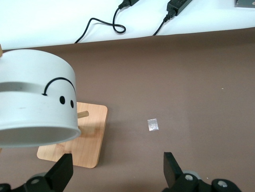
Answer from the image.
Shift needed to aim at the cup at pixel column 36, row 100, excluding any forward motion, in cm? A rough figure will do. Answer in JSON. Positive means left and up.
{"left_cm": 8, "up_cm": 6}

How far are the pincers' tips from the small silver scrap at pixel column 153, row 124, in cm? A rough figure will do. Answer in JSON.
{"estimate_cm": 25}

